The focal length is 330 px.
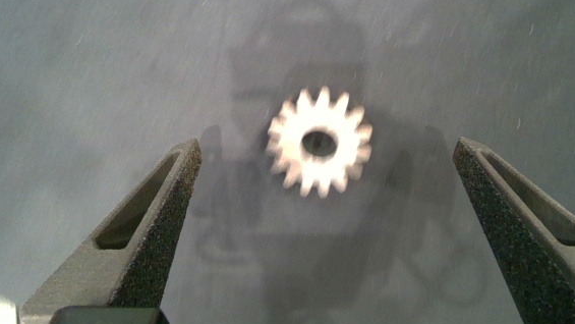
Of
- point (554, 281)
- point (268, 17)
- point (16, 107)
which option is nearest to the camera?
point (554, 281)

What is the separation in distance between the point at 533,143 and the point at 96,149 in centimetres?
20.7

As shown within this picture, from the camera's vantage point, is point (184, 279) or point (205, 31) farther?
point (184, 279)

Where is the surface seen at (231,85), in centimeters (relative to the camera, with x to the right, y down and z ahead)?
(-2.5, -3.5, 14.9)

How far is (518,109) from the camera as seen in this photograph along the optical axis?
142 mm

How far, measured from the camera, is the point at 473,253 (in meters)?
0.165

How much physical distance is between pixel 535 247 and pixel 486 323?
130 mm

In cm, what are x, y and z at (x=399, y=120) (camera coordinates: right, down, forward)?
(5.1, -1.9, 14.8)

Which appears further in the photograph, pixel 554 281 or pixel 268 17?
pixel 268 17

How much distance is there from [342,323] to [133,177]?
5.38 inches

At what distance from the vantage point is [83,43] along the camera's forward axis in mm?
149

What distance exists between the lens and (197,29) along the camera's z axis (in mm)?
144

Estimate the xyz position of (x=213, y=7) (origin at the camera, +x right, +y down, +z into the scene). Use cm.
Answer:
(-3.1, -6.5, 14.1)

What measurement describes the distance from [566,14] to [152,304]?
182mm

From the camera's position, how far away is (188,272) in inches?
7.15

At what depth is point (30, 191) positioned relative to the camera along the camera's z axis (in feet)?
0.572

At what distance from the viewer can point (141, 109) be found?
0.513 ft

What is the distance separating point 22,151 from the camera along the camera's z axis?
16.8 cm

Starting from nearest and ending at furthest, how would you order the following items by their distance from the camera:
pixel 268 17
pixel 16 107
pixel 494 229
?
1. pixel 494 229
2. pixel 268 17
3. pixel 16 107

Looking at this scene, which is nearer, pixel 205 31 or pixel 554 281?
pixel 554 281

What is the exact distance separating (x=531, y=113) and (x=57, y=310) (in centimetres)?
17.8

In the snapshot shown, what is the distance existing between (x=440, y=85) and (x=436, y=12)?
30mm

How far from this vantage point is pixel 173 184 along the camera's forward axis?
9.9 centimetres
